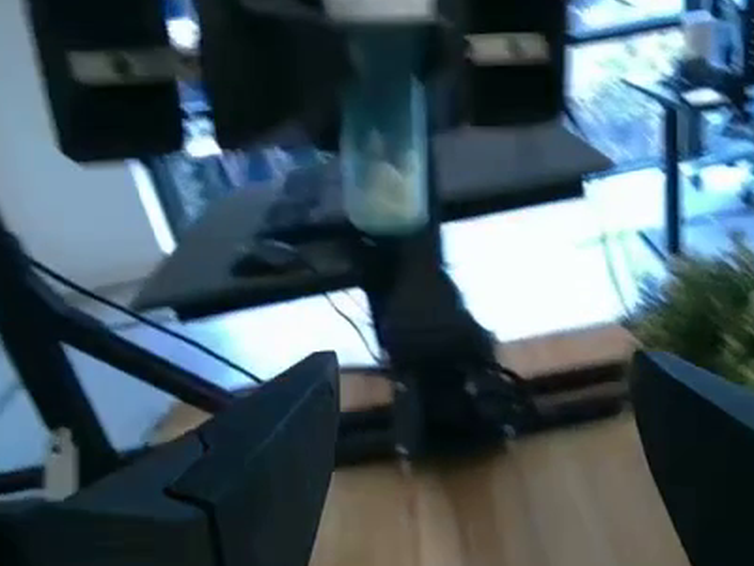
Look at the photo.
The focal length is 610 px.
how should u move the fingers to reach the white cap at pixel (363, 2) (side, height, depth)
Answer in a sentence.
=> For the tool tip to get to the white cap at pixel (363, 2), move it 3.1 cm to the left, 6.6 cm up and 9.0 cm forward.
